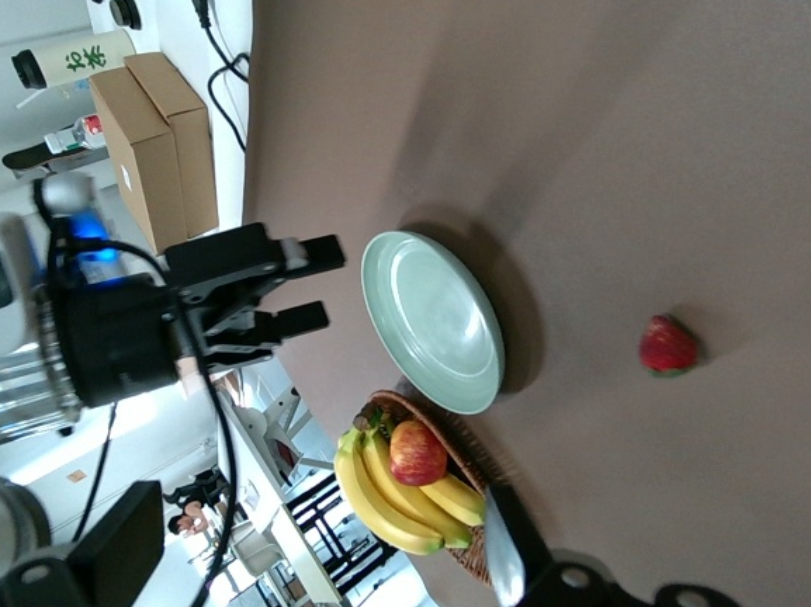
Question: Which side of the frame should the arm head for if it wants to avoid the red strawberry at (x=668, y=347): left or right?
Answer: left

Question: From the camera's view, which way should the gripper move to get away from the red strawberry at (x=668, y=347): left or right?
Answer: left

